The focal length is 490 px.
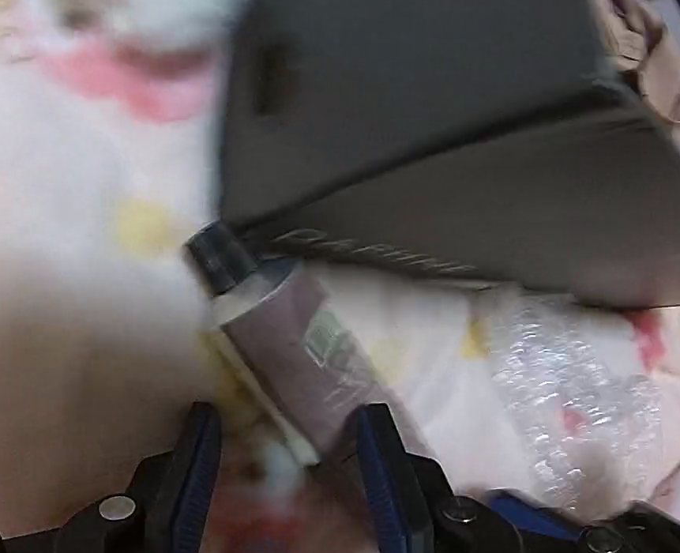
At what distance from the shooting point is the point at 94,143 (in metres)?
0.12

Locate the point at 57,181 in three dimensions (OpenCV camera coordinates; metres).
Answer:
(-0.074, -0.026, 0.112)

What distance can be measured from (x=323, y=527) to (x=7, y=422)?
0.10m

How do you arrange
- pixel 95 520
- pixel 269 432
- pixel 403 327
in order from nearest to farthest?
pixel 95 520 → pixel 269 432 → pixel 403 327

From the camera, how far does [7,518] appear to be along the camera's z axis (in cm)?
9.3

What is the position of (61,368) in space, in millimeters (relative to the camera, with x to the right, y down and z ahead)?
(-70, 23, 108)

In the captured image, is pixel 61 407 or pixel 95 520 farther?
pixel 61 407

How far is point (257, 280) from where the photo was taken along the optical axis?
0.421 feet

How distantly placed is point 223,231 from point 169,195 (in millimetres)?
20

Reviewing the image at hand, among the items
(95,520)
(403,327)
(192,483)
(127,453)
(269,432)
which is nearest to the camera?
(95,520)

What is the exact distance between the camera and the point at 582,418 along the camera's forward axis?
23.7 centimetres

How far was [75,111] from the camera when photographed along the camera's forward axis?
0.12 metres

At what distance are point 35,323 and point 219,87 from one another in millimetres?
90

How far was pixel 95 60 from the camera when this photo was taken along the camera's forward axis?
12.1cm

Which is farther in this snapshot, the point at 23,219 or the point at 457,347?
the point at 457,347

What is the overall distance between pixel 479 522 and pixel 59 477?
0.10 m

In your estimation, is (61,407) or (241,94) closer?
(61,407)

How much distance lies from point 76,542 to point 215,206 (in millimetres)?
99

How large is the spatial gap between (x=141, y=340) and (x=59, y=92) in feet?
0.25

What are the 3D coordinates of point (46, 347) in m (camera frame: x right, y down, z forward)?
(-0.073, 0.018, 0.106)

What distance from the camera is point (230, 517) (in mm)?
130

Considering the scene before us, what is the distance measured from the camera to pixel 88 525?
0.217 ft

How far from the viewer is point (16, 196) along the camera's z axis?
0.345 feet
